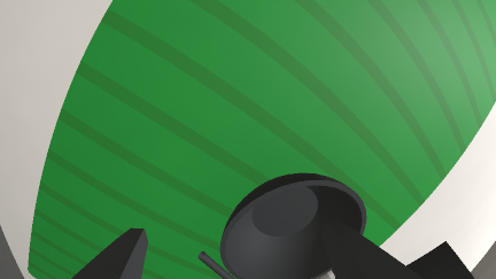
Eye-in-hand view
Which way should I jog the tool to line it up with the bowl at [287, 229], left or right?
right
Which way should I jog the tool to line it up with the surface at [307, 201], left or right?
right
Which way should I jog the tool to line it up with the surface at [76, 191], left or right?
left
Which way should I jog the tool to line it up with the surface at [12, 71], left or right?
left
the depth at the bowl at [287, 229]? [millimeters]
160
Estimate the distance between the camera and the surface at [76, 191]. [millimeters]
147
